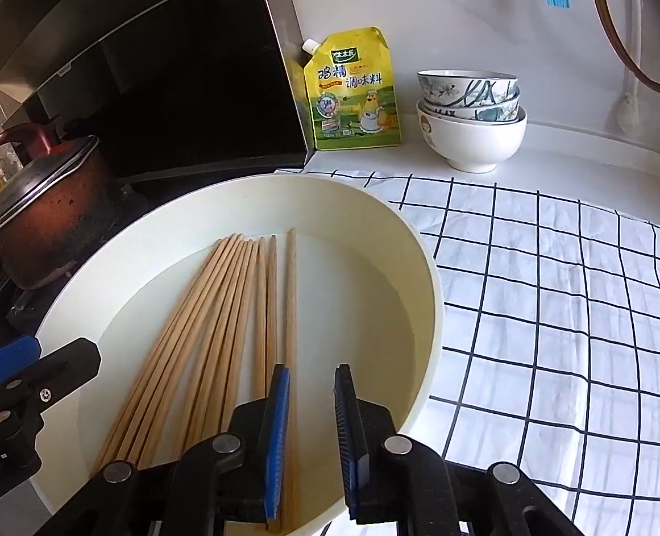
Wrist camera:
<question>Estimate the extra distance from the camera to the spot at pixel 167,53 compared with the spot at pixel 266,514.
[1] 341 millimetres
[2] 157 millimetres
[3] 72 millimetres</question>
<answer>[1]</answer>
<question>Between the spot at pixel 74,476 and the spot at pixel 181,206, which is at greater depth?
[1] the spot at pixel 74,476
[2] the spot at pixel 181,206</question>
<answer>[2]</answer>
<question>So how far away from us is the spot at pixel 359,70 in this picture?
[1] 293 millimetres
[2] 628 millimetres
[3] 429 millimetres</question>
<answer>[3]</answer>
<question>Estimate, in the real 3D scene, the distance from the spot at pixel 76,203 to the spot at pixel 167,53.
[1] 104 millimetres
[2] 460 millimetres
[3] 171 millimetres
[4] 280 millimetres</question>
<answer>[4]</answer>
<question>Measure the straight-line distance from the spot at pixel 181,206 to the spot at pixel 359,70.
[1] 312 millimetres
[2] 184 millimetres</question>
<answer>[1]</answer>
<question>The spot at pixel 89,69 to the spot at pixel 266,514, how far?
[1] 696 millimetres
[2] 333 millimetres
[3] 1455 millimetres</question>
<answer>[1]</answer>
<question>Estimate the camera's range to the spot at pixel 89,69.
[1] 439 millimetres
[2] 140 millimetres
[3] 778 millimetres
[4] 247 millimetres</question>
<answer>[1]</answer>
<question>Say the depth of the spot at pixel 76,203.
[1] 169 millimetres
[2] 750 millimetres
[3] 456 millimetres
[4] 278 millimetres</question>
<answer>[4]</answer>
